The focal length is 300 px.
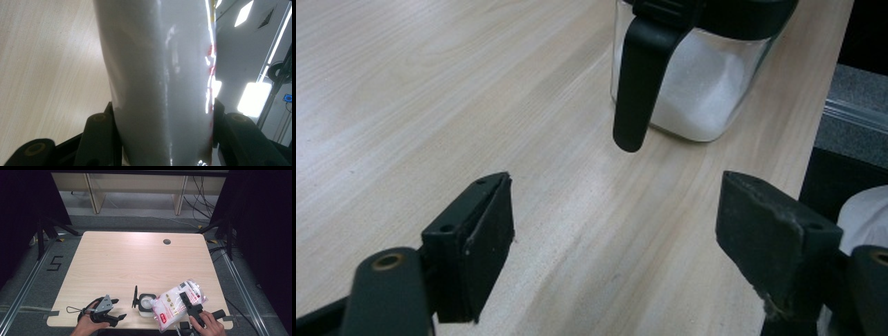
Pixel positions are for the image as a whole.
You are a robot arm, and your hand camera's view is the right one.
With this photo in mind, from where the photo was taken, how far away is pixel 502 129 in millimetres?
180

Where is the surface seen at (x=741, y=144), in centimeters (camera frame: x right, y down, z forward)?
(8.6, -1.3, 17.4)

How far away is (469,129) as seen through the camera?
0.179m

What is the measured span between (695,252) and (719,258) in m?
0.011

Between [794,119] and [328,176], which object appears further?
[794,119]

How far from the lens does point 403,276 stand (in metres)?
0.058

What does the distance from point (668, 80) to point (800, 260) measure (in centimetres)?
10.2

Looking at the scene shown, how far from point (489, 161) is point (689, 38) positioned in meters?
0.116

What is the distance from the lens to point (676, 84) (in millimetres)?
146

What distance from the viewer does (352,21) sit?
0.246 metres

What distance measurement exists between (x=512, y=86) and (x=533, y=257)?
0.118 metres

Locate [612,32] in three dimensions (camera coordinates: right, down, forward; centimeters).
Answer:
(1.6, -10.6, 23.8)

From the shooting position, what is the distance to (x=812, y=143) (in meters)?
0.174

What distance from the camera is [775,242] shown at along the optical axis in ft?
0.237

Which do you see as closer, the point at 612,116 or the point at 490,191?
the point at 490,191

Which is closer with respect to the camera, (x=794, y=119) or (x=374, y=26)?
(x=794, y=119)

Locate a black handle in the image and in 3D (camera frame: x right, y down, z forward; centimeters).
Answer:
[638, 77], at (1.8, -3.4, 11.5)

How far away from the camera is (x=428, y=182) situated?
0.519ft
